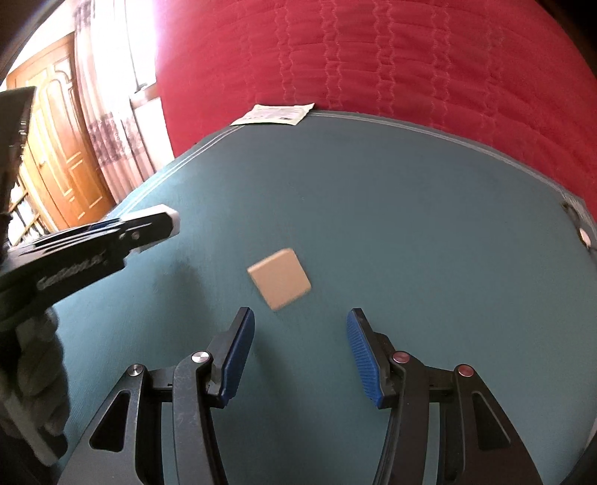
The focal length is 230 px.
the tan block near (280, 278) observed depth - 13.8 centimeters
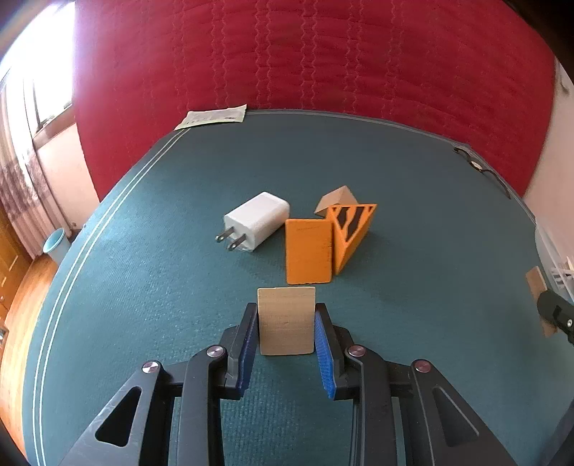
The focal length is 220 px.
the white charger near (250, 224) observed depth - 15.0 centimeters
